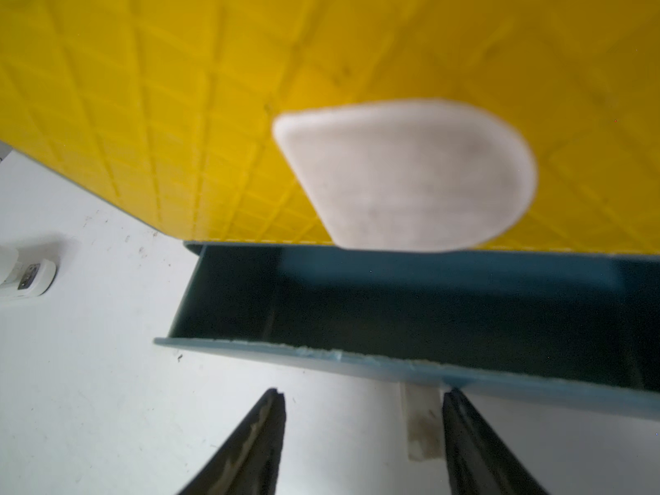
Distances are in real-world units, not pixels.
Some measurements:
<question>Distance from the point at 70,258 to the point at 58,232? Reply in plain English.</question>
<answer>The real-world distance between the point at 58,232 and the point at 70,258 is approximately 3.9 cm.</answer>
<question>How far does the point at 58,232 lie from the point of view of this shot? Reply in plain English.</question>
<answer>Along the camera's viewing axis, the point at 58,232 is 27.0 cm out.</answer>
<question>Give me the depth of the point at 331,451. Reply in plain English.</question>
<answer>Relative to the camera, the point at 331,451 sits at a depth of 13.4 cm.</answer>
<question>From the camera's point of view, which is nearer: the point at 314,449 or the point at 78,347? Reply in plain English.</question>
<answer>Looking at the point at 314,449 and the point at 78,347, what sits nearer the lens is the point at 314,449.</answer>
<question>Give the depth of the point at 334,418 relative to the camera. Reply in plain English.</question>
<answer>From the viewpoint of this photo, the point at 334,418 is 13.9 cm away.</answer>
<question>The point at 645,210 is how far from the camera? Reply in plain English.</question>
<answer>Relative to the camera, the point at 645,210 sits at a depth of 4.4 cm.</answer>
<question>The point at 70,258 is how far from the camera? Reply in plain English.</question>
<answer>From the viewpoint of this photo, the point at 70,258 is 25.0 cm away.</answer>
